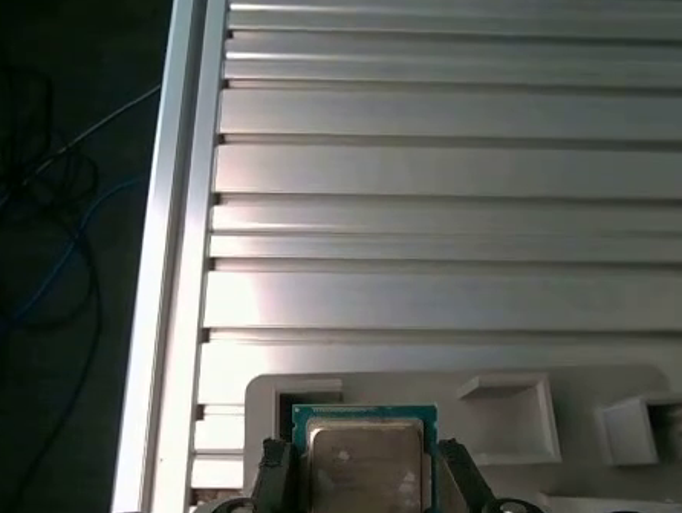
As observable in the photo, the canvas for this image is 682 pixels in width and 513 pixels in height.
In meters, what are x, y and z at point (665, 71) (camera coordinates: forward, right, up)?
(0.388, 0.211, 0.120)

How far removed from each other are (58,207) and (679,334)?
46.93 inches

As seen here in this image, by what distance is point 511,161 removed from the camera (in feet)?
1.190

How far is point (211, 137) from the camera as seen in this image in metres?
0.360

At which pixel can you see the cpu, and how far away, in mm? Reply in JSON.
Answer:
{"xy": [363, 483], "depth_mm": 147}

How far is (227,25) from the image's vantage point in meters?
0.392

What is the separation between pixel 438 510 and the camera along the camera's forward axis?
0.475 ft

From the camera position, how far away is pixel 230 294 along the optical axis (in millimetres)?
330

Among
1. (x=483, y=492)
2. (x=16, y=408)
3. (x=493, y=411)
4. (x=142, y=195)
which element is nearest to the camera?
(x=483, y=492)

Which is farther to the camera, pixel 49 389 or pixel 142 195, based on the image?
pixel 142 195

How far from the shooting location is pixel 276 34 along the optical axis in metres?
0.391

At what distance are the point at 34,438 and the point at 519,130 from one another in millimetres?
1056

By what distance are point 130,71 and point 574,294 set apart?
1251mm

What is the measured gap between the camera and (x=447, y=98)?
376mm

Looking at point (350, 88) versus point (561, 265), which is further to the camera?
point (350, 88)

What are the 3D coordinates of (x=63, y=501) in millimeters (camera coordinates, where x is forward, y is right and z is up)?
(1057, -484, -427)

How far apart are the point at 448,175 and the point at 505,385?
0.443 ft

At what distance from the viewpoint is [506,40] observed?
0.393 metres
